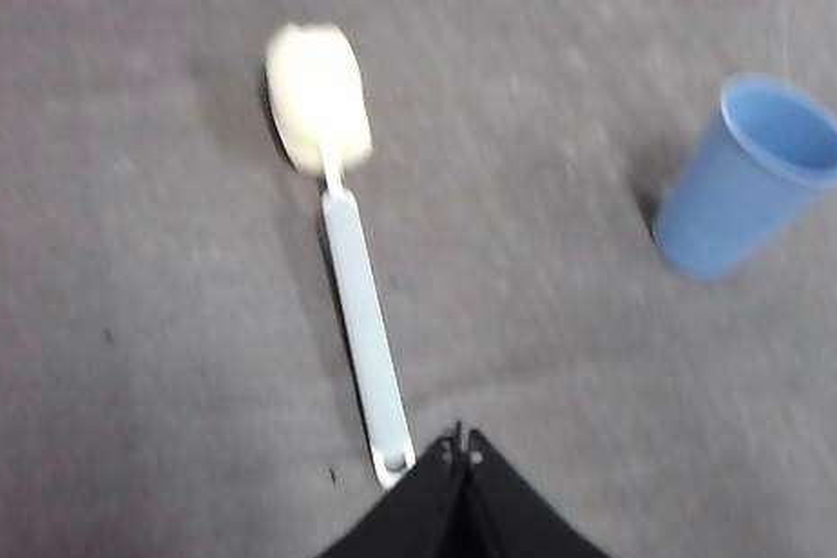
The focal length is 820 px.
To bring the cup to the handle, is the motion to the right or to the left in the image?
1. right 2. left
2

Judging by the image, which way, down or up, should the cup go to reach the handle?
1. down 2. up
1

